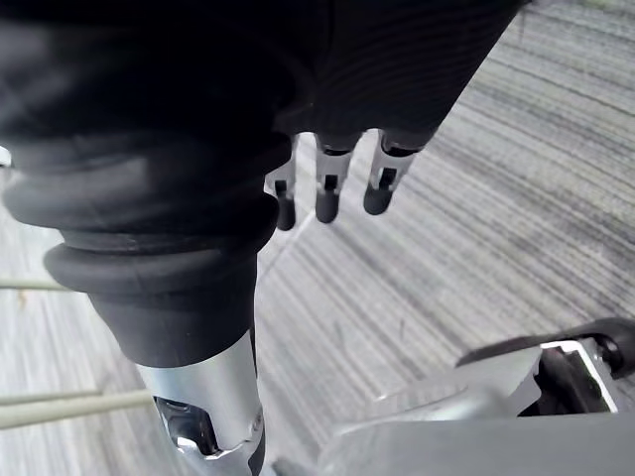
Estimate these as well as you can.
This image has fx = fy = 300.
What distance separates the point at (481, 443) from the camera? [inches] 5.8 in.
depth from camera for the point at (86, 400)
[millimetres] 500 mm.
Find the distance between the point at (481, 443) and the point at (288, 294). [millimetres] 435 mm.
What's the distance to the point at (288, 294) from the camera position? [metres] 0.564 m.
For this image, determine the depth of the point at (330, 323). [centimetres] 50.2 cm.
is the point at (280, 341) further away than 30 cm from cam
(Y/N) Y.
